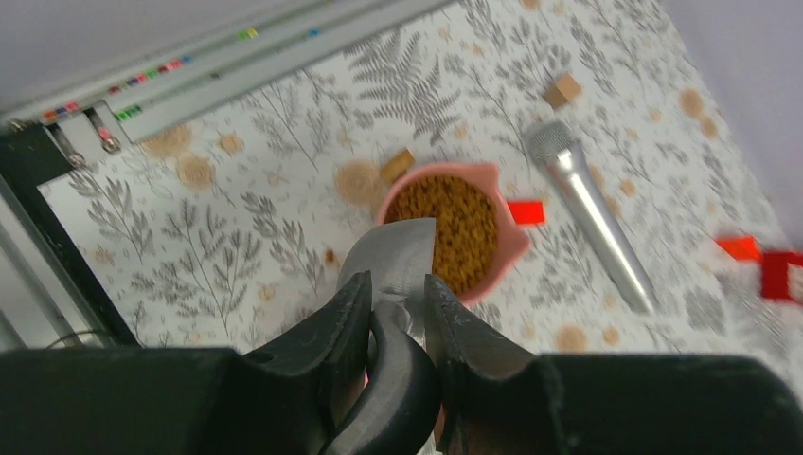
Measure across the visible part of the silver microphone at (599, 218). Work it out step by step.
Actual size: about 23.2 cm
Edges: (539, 125), (656, 304)
Size in the image = sqrt((656 - 539)^2 + (304 - 125)^2) = 214 px
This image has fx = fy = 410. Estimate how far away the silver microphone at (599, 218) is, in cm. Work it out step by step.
Depth = focal length * actual size / size in the image = 410 * 23.2 / 214 = 44.4 cm
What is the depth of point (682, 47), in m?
0.53
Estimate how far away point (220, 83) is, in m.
0.37
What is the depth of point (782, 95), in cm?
48.6
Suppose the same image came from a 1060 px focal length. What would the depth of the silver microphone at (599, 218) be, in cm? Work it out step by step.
Depth = focal length * actual size / size in the image = 1060 * 23.2 / 214 = 114.9 cm
